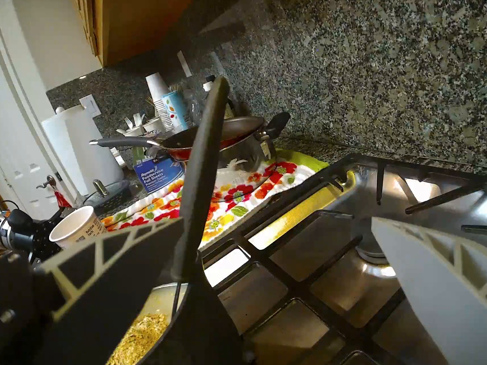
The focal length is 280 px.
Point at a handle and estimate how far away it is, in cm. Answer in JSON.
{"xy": [202, 166], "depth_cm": 15.6}
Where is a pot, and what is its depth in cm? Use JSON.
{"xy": [248, 152], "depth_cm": 51.4}
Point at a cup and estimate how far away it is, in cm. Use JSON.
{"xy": [80, 229], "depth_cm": 40.5}
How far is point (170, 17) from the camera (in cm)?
96.1
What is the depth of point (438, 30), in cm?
32.4
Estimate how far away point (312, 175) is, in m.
0.476
